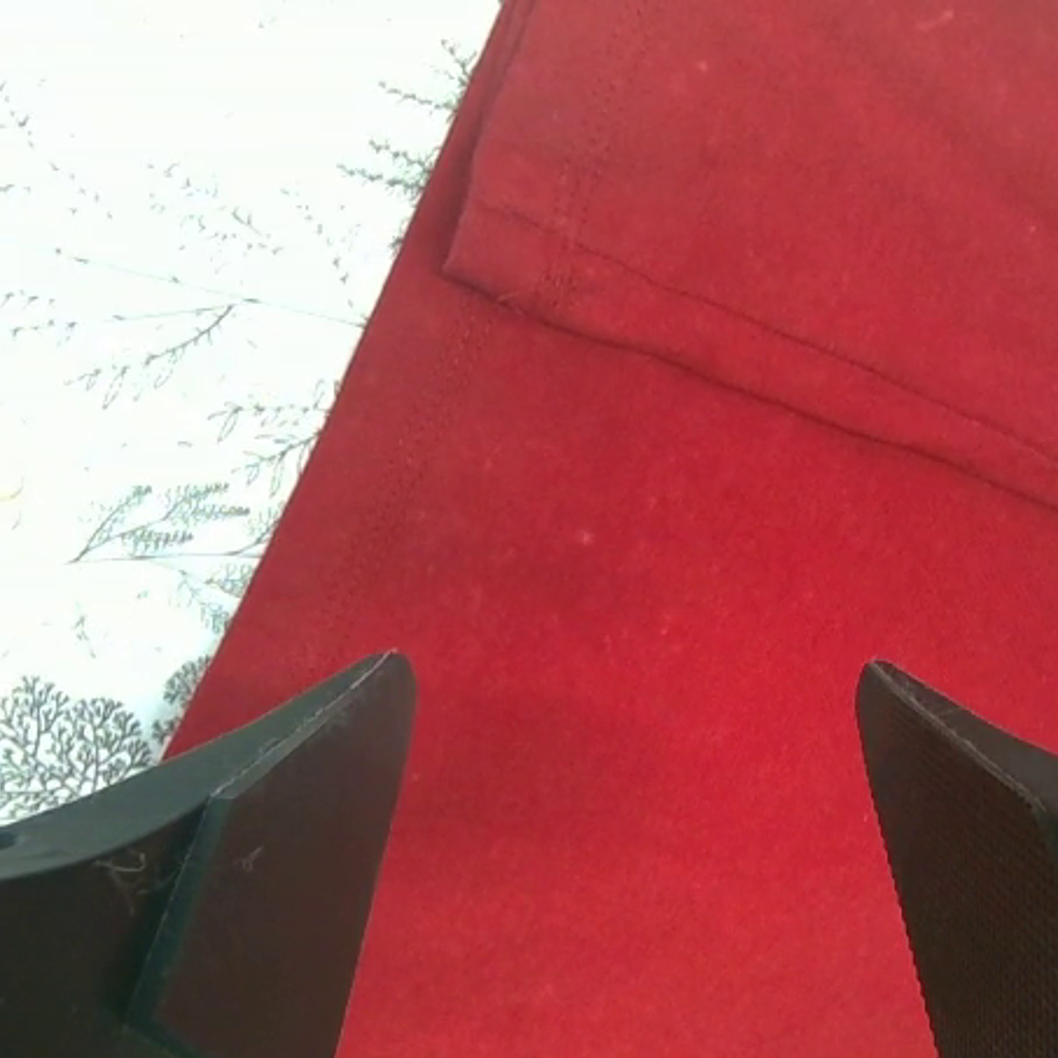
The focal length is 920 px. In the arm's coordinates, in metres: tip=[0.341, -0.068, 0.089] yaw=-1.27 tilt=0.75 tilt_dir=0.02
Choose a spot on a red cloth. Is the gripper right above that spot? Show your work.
Red cloth: at (750, 269)
Where the gripper would land: (554, 594)
Error right in the picture: about 0.046 m
Error up in the picture: about 0.076 m
Picture right, in the arm's axes = (cos(yaw), sin(yaw)) = (cos(-1.27), sin(-1.27)) = (0.296, -0.955)
Picture up, in the arm's axes = (-sin(yaw), cos(yaw)) = (0.955, 0.296)
Move = error right * picture right + error up * picture up = 0.046 * (0.296, -0.955) + 0.076 * (0.955, 0.296) = (0.086, -0.021) m
Goal = tip + move = (0.341, -0.068) + (0.086, -0.021) = (0.427, -0.089) m
Length of the move = sqrt(0.086^2 + (-0.021)^2) = 0.089 m
Lined up (within 0.02 m)? 0.089 >= 0.02, so no
